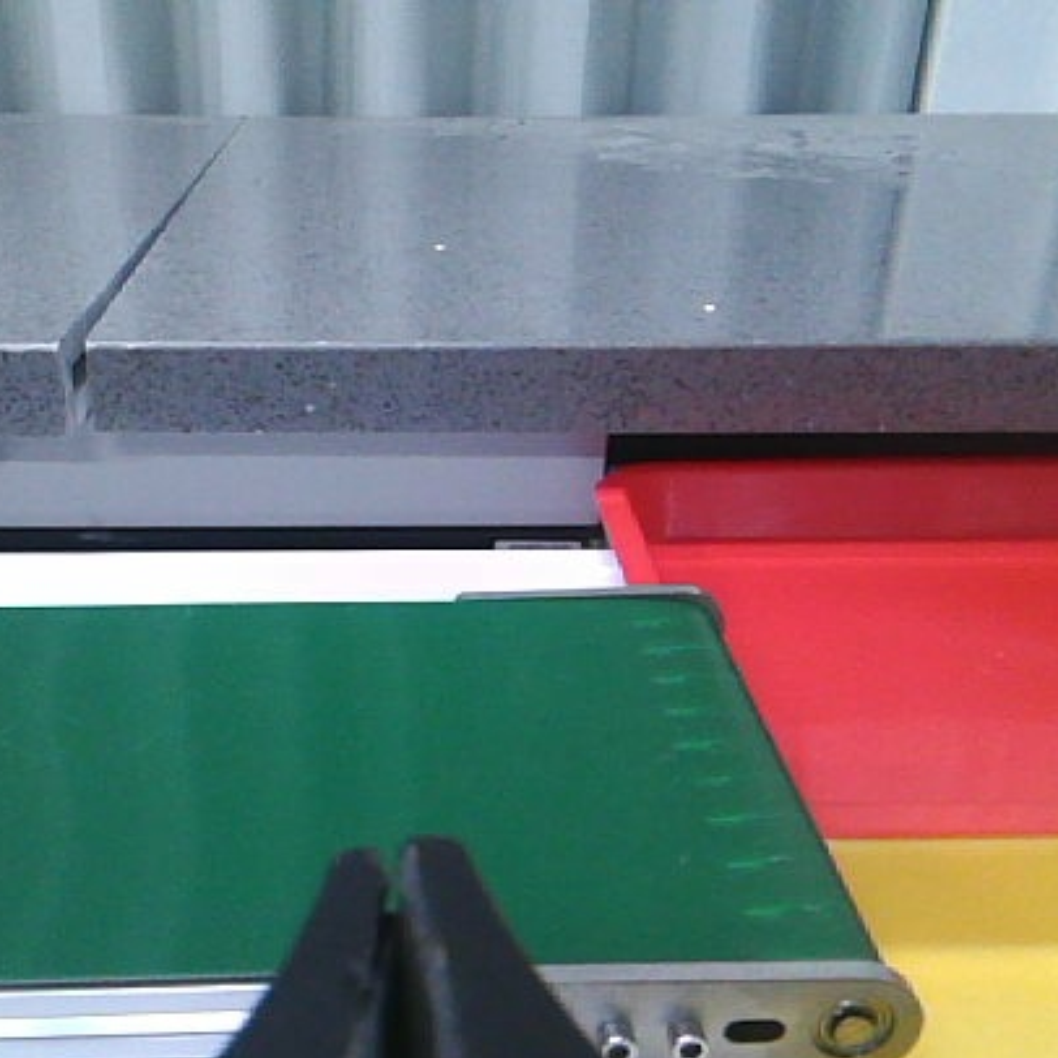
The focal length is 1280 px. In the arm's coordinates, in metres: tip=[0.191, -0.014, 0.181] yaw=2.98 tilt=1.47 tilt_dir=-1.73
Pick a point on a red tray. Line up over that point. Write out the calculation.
Red tray: at (981, 644)
Where the gripper would land: below the image
Error right in the image ≈ 0.217 m
Error up in the image ≈ 0.341 m
Image right, in the arm's axes = (cos(yaw), sin(yaw)) = (cos(2.98), sin(2.98)) = (-0.987, 0.161)
Image up, in the arm's axes = (-sin(yaw), cos(yaw)) = (-0.161, -0.987)
Move = error right × image right + error up × image up = 0.217 × (-0.987, 0.161) + 0.341 × (-0.161, -0.987) = (-0.269, -0.302) m
Target = tip + move = (0.191, -0.014) + (-0.269, -0.302) = (-0.078, -0.316) m
Length of the move = √((-0.269)² + (-0.302)²) = 0.404 m
Lined up already (within 0.02 m)? 0.404 ≥ 0.02, so no
